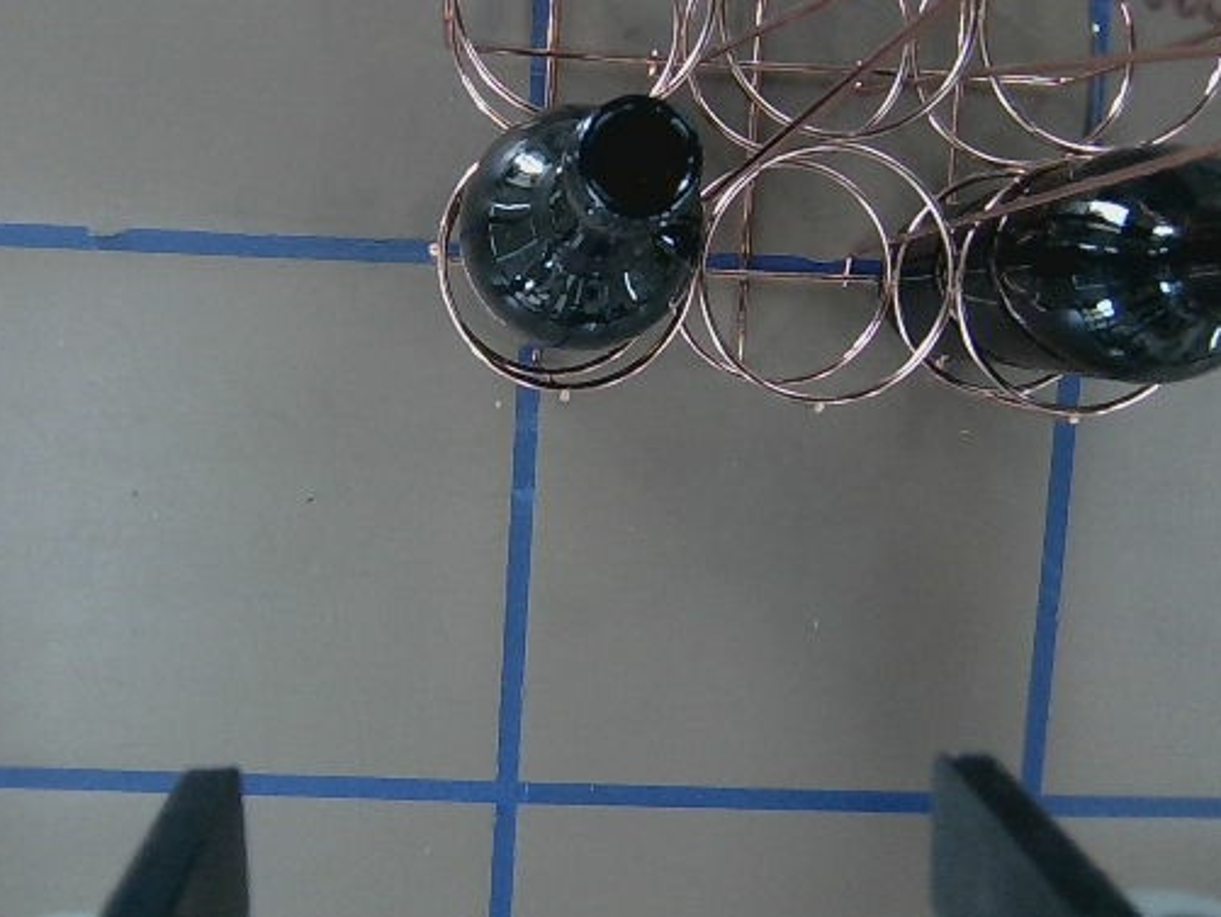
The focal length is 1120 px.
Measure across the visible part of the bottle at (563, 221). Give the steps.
Actual size ≈ 6.9 cm
Edge pixels: (460, 221), (701, 221)
Size in pixels = 701 - 460 = 241 px
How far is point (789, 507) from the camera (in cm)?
49.6
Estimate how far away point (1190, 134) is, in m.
0.486
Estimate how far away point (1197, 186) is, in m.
0.315
